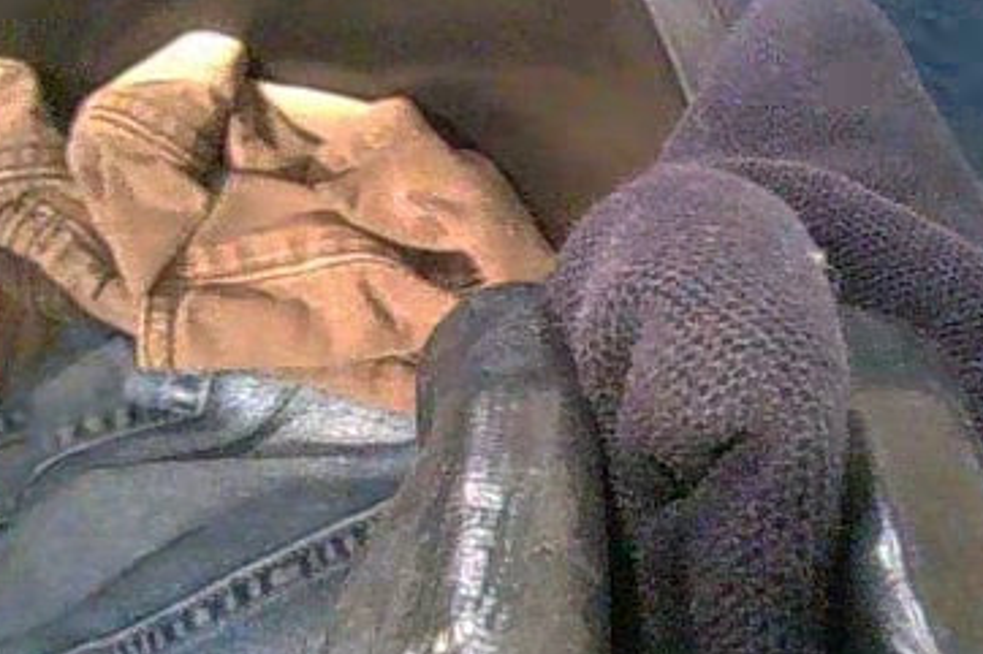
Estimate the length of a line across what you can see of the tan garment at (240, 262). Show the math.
True size ≈ 8.3 cm
Opposite edges: (226, 369), (266, 82)
Size in pixels = sqrt((266 - 226)^2 + (369 - 82)^2) = 290 px
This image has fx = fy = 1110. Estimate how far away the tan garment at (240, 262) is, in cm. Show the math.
Distance = focal length * true size / size in pixels = 1110 * 8.3 / 290 = 31.8 cm
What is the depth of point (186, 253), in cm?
30.1
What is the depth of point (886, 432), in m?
0.07
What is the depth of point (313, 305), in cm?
29.9
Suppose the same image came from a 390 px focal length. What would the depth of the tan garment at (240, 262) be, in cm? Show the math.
Distance = focal length * true size / size in pixels = 390 * 8.3 / 290 = 11.2 cm
